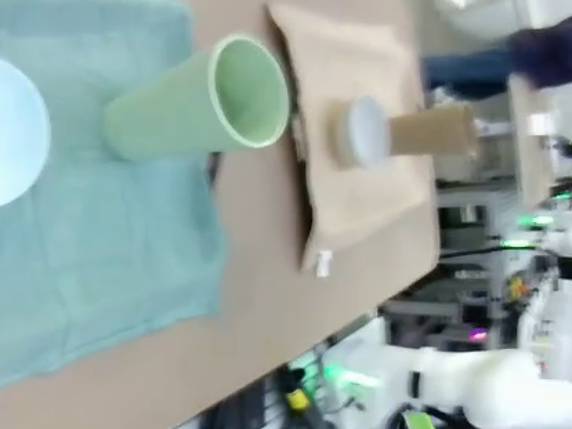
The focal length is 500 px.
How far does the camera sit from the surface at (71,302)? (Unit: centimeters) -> Around 39.7cm.
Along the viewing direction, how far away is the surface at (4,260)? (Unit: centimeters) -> The surface at (4,260) sits about 35.7cm away.
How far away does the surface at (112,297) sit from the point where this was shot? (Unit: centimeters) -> It's about 42.9cm away.
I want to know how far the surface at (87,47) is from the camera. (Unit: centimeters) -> I'd estimate 41.6cm.
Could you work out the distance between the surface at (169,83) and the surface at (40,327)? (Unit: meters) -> About 0.225m apart.
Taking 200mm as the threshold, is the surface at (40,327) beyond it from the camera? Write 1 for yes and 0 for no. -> 1
